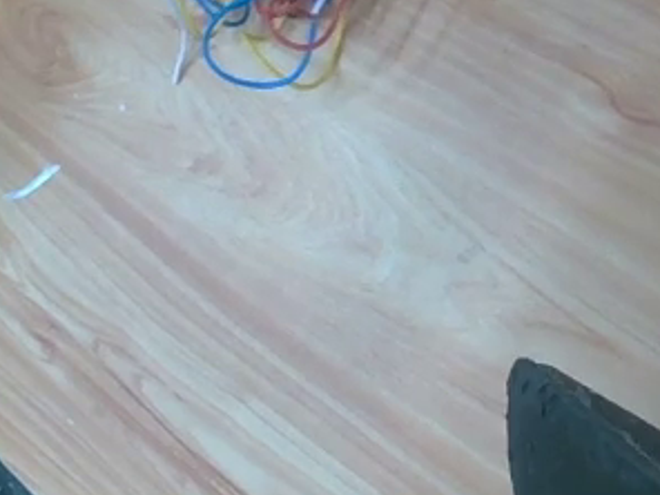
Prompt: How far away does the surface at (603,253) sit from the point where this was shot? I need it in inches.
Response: 11.5 inches.

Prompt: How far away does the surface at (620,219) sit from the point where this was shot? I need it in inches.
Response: 11.4 inches.

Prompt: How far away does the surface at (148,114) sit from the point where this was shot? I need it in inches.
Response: 14.5 inches.

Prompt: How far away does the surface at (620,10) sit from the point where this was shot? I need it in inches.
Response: 11.5 inches.

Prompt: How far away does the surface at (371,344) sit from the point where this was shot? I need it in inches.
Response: 12.8 inches.

